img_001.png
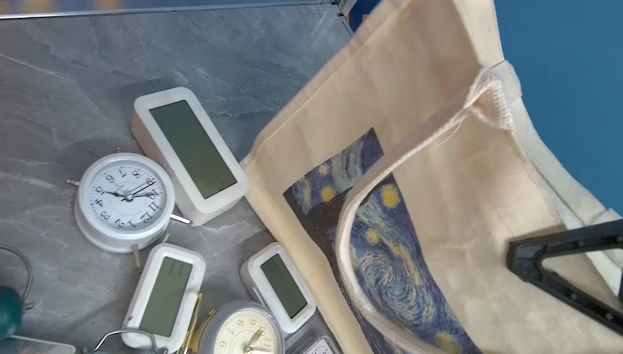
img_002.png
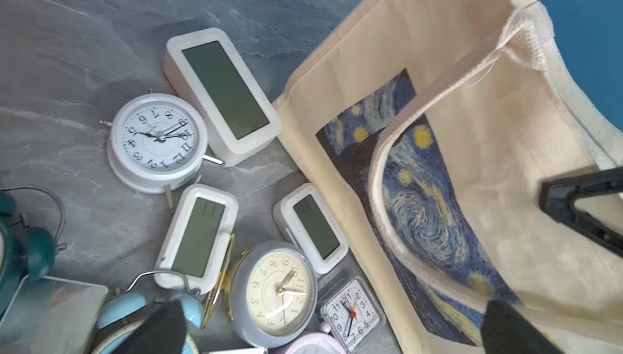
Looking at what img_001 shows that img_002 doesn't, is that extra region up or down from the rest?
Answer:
Up
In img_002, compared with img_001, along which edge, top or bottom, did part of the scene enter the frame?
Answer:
Bottom
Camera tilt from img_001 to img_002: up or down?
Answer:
Down
